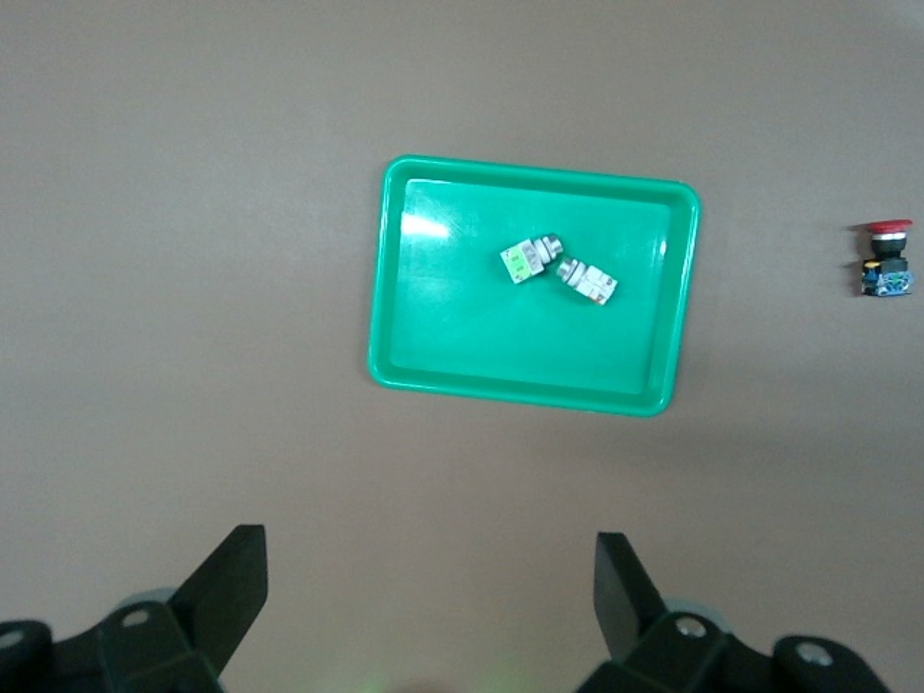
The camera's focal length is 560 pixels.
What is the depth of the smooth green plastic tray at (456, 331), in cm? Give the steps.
Actual size: about 33.9 cm
Edge pixels: (376, 269), (687, 302)
Size in pixels = sqrt((687 - 376)^2 + (302 - 269)^2) = 313 px
Distance = focal length * actual size / size in pixels = 560 * 33.9 / 313 = 60.7 cm
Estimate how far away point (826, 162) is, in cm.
59.5
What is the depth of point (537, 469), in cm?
65.5
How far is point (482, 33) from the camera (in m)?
0.59
